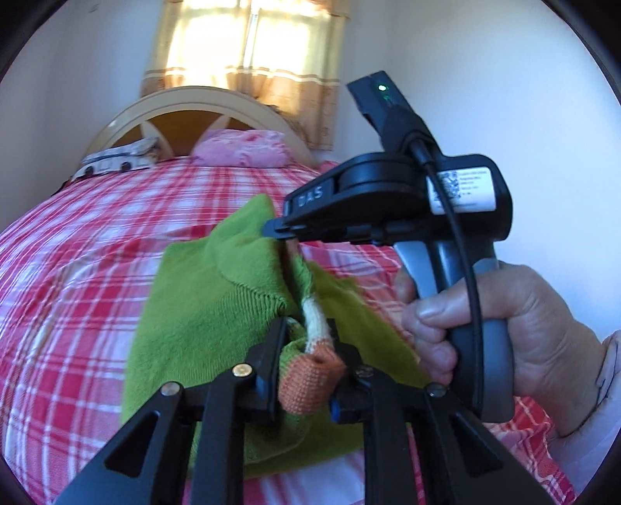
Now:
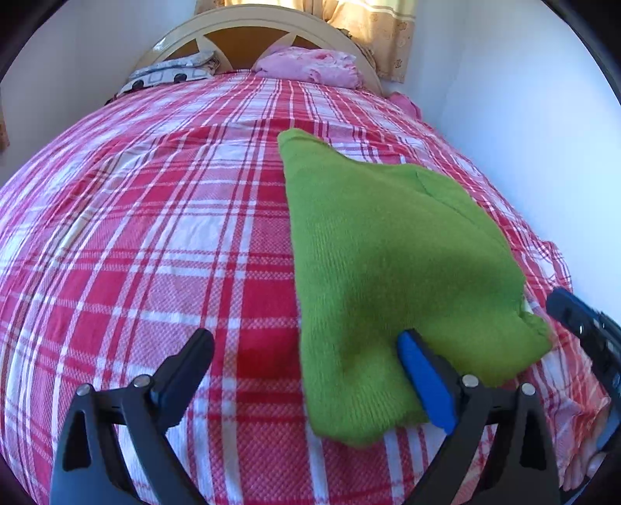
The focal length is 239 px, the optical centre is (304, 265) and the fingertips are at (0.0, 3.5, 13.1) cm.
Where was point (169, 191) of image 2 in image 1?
[110, 307]
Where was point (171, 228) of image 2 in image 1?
[112, 342]
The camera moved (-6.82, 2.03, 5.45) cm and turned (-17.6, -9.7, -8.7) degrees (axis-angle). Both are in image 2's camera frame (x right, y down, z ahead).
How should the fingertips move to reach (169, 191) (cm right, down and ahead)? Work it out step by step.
Same point in image 1: (110, 307)
Lens distortion: too large to triangulate
Depth by eye ≈ 22.1 cm
Right of the camera ≈ -14.7 cm
Down from the camera ≈ -8.0 cm
Offset = (right, down, depth) - fingertips = (-14.7, -8.0, 22.1) - (0.0, 3.5, 13.1) = (-14.7, -11.5, 9.0) cm
Would closing now pinch that exact spot? no
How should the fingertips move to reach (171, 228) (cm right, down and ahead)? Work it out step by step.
Same point in image 1: (112, 342)
Lens distortion: too large to triangulate
Depth by eye ≈ 18.6 cm
Right of the camera ≈ -11.7 cm
Down from the camera ≈ -3.3 cm
Offset = (right, down, depth) - fingertips = (-11.7, -3.3, 18.6) - (0.0, 3.5, 13.1) = (-11.7, -6.8, 5.5) cm
Would closing now pinch that exact spot? no
